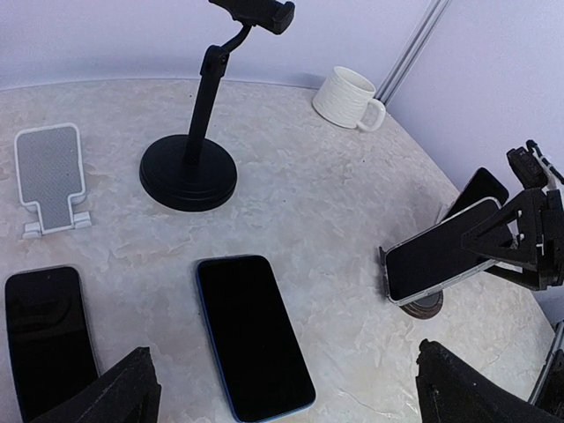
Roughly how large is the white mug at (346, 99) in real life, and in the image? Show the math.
Physical size: about 13.0 cm
Opposite edges: (322, 83), (382, 123)
Apparent size = sqrt((382 - 322)^2 + (123 - 83)^2) = 72 px
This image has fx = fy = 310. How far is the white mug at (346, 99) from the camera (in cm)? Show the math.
Distance = focal length * physical size / apparent size = 310 * 13.0 / 72 = 56.0 cm
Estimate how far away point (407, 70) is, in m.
0.724
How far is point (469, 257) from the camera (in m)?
0.265
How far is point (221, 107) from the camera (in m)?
0.458
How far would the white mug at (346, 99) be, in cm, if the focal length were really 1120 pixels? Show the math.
Distance = focal length * physical size / apparent size = 1120 * 13.0 / 72 = 202.2 cm
